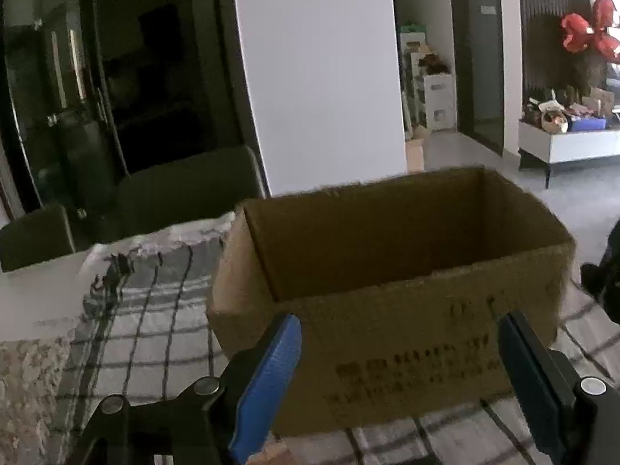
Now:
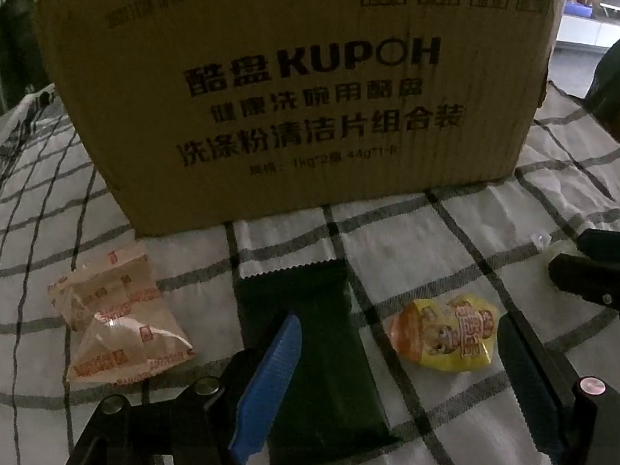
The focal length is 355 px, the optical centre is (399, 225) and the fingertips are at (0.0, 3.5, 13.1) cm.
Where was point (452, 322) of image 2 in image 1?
out of view
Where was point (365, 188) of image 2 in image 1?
[440, 404]
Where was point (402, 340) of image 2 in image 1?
out of view
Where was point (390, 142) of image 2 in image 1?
[458, 382]
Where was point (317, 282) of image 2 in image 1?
out of view
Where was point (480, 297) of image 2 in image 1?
out of view
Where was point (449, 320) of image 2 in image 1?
out of view
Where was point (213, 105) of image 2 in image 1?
[351, 379]
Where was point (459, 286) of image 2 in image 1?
[504, 460]
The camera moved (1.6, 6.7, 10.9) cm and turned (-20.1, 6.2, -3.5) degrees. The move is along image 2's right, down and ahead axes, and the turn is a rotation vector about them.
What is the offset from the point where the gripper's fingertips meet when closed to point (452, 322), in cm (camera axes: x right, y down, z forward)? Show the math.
Match in image 1: out of view, so can't triangulate
Estimated depth ≈ 13.5 cm
Right of the camera = (x − centre x) × depth / focal length = (452 − 399) × 13.5 / 355 = 2.0 cm
Down from the camera = (y − centre y) × depth / focal length = (322 − 225) × 13.5 / 355 = 3.7 cm
From the fingertips = (right, down, depth) − fingertips = (2.0, 3.7, 13.5) − (0.0, 3.5, 13.1) = (2.0, 0.2, 0.4) cm
Is that point where the fingertips would close? maybe
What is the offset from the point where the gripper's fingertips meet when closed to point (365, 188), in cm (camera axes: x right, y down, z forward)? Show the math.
Match in image 1: (440, 404)
Lens distortion: too large to triangulate
Estimated depth ≈ 18.7 cm
Right of the camera = (x − centre x) × depth / focal length = (365 − 399) × 18.7 / 355 = -1.8 cm
Down from the camera = (y − centre y) × depth / focal length = (188 − 225) × 18.7 / 355 = -1.9 cm
From the fingertips = (right, down, depth) − fingertips = (-1.8, -1.9, 18.7) − (0.0, 3.5, 13.1) = (-1.8, -5.4, 5.6) cm
Is that point where the fingertips would close? no
